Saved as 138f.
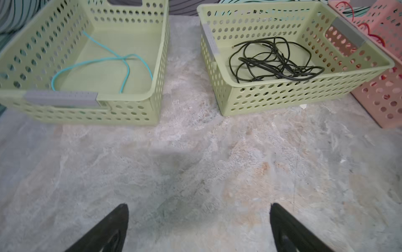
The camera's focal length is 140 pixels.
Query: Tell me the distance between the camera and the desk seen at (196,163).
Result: 22 cm
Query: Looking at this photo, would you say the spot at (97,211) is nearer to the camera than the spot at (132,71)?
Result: Yes
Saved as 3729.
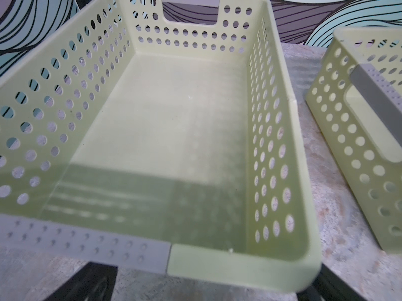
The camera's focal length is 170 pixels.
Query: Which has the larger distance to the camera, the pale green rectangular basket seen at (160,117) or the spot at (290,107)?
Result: The pale green rectangular basket seen at (160,117)
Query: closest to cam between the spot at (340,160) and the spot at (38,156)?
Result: The spot at (38,156)
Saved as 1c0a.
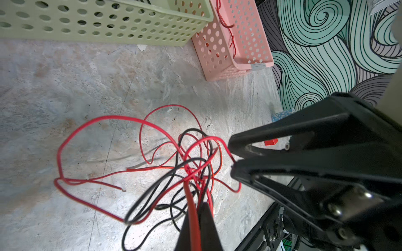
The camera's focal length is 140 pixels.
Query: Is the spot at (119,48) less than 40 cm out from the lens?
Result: Yes
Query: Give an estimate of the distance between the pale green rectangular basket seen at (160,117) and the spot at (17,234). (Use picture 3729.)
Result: 17 cm
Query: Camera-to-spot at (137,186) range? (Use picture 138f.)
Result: 20 cm
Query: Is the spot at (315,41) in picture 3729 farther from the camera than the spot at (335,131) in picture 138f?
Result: Yes
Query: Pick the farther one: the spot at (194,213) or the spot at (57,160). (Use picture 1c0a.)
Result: The spot at (57,160)
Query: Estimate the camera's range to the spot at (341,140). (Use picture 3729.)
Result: 18 cm
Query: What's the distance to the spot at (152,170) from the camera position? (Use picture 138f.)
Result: 21 cm
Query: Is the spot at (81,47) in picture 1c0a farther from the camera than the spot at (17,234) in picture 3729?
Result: Yes
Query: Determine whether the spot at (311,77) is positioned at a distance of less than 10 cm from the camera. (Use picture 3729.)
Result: No
